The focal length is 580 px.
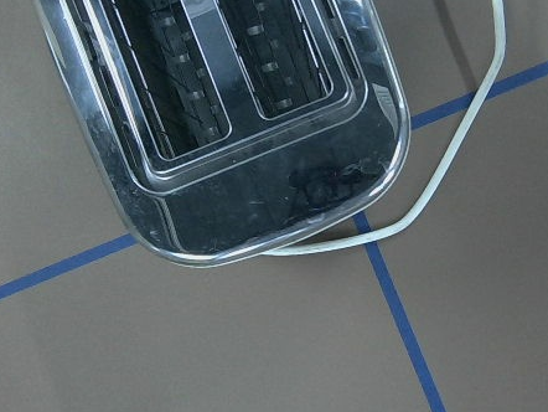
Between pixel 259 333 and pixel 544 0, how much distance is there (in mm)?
344

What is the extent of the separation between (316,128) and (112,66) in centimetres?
10.6

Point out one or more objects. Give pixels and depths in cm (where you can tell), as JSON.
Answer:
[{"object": "chrome toaster", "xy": [211, 60], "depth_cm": 27.8}, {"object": "white cord", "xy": [454, 147]}]

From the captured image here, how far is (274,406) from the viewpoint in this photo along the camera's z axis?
1.499ft

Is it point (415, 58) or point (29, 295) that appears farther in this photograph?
point (29, 295)

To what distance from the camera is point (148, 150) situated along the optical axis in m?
0.28

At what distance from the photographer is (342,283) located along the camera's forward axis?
0.45 meters

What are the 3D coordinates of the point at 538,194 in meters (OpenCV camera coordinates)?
(0.204, -0.009, 0.433)

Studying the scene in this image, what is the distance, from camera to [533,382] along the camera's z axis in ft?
1.42

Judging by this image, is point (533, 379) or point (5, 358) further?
point (5, 358)

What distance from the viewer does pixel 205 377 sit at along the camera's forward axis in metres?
0.46

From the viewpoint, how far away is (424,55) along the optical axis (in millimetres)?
445

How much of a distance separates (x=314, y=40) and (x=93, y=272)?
0.29m

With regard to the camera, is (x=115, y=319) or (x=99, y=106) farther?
(x=115, y=319)

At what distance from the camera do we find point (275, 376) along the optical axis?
457mm

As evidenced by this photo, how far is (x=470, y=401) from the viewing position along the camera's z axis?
43.8cm

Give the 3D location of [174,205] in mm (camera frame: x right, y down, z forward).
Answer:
(-48, 0, 279)

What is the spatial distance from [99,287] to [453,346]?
11.23 inches
